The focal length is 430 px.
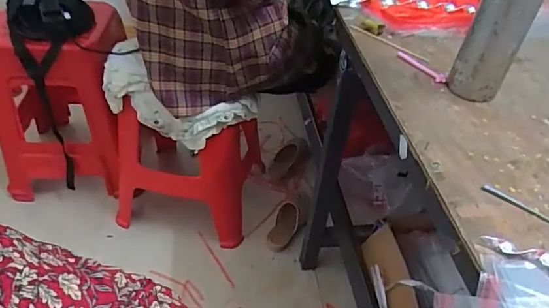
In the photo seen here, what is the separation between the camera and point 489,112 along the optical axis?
568 millimetres

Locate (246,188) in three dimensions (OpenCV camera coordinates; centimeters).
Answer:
(-9.4, 11.6, 141.9)

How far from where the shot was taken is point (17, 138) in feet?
3.862

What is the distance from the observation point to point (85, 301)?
25.1cm

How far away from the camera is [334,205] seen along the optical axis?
3.673 ft

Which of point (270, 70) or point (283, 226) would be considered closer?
point (270, 70)

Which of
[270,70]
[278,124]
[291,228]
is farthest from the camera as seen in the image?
[278,124]

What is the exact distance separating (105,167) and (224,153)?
16.09 inches

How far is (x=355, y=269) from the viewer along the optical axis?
1.152m

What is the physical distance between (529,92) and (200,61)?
584 mm

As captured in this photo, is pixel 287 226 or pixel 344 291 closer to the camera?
pixel 344 291

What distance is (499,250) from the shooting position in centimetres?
38.1

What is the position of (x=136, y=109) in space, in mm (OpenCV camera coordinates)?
(-318, -103, 989)

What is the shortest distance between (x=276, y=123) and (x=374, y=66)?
102.0 centimetres

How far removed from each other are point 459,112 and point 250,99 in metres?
0.552

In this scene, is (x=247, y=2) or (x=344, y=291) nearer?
(x=247, y=2)

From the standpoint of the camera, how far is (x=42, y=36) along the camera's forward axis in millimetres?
1085

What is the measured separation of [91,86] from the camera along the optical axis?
1091 millimetres

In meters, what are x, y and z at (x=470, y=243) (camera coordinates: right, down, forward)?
(0.180, 0.082, 0.394)

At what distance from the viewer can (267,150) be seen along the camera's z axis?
5.682 feet

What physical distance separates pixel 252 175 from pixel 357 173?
347mm

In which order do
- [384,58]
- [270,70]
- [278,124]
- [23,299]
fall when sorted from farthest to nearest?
1. [278,124]
2. [270,70]
3. [384,58]
4. [23,299]

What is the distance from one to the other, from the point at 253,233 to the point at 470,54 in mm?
882
